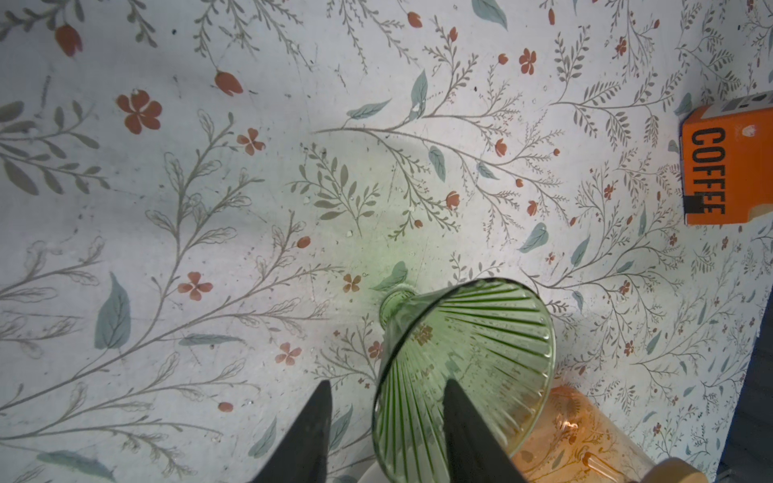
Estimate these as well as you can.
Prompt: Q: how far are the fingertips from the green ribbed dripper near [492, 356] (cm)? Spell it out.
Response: nine centimetres

